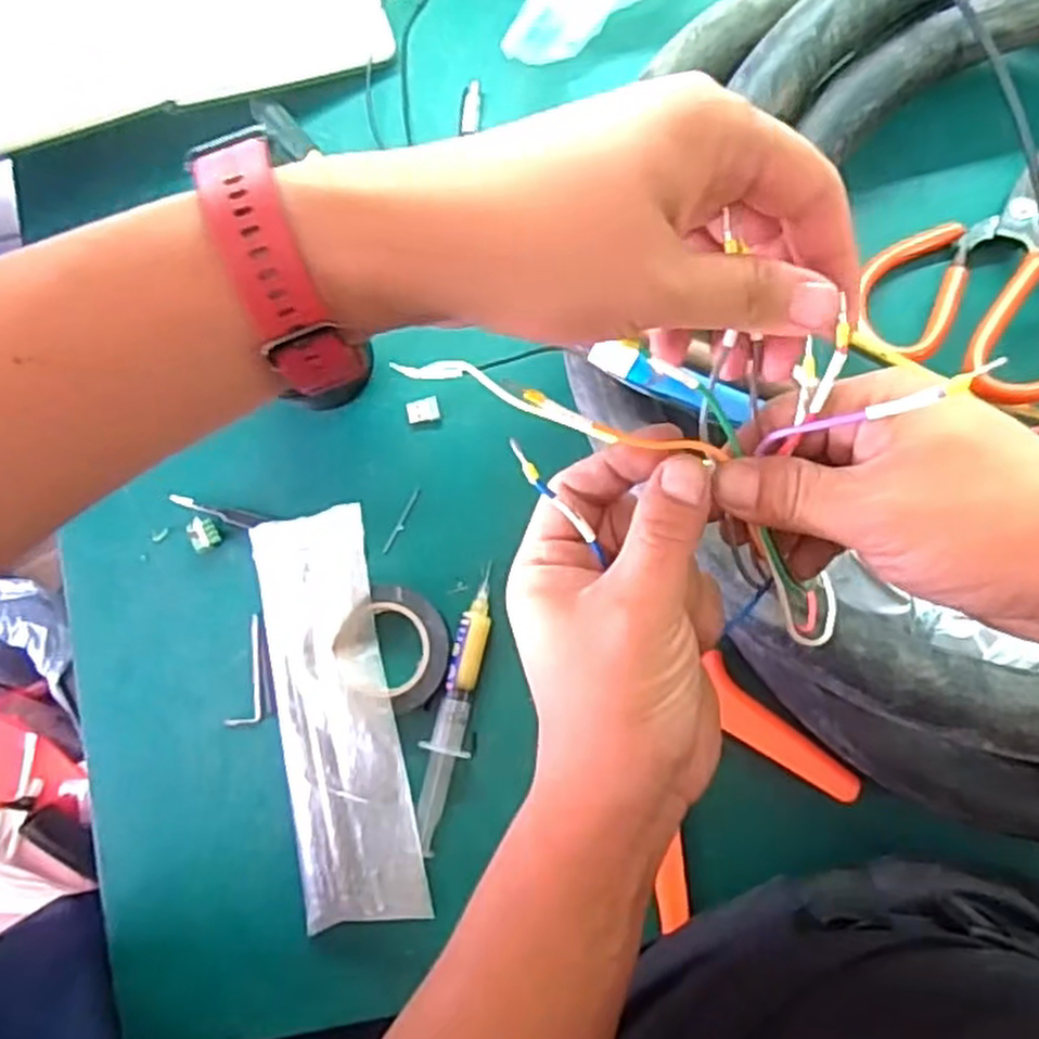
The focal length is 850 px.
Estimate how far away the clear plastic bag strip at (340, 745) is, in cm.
46.8
